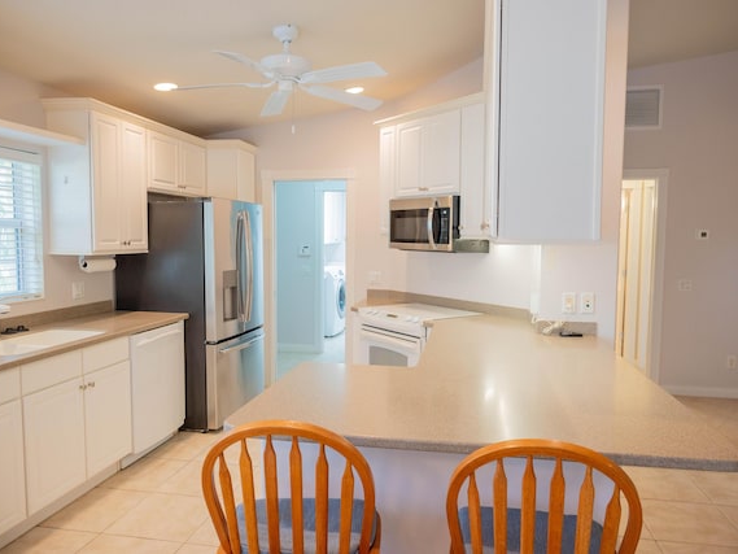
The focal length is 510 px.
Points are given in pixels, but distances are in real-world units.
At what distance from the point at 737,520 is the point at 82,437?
11.4 feet

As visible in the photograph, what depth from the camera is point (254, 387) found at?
430 cm

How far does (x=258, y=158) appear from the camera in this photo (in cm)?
485

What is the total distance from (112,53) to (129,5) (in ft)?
2.09

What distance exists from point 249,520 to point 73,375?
198 cm

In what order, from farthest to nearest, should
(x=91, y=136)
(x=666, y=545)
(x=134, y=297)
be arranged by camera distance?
(x=134, y=297) > (x=91, y=136) > (x=666, y=545)

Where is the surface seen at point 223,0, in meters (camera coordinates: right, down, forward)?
(-0.66, -1.26, 2.35)

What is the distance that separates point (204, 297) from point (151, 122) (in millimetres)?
1331

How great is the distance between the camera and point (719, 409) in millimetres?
4306

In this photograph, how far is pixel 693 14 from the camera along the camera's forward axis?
11.2 ft

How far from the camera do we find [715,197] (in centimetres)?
451

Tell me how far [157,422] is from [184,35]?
2.39 m

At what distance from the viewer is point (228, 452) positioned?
339cm

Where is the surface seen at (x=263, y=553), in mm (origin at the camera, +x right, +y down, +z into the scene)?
(-257, 677, 1264)

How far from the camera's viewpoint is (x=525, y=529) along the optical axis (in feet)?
3.55

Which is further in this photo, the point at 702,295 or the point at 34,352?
the point at 702,295

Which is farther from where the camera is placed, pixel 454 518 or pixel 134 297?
pixel 134 297

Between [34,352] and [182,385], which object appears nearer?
[34,352]

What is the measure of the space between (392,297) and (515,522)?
3228 mm

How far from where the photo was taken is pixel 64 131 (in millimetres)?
3247

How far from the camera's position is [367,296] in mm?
4665

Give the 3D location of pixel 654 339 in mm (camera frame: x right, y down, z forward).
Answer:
(2625, 572, 4701)

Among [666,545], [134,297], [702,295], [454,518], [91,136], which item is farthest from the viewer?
[702,295]
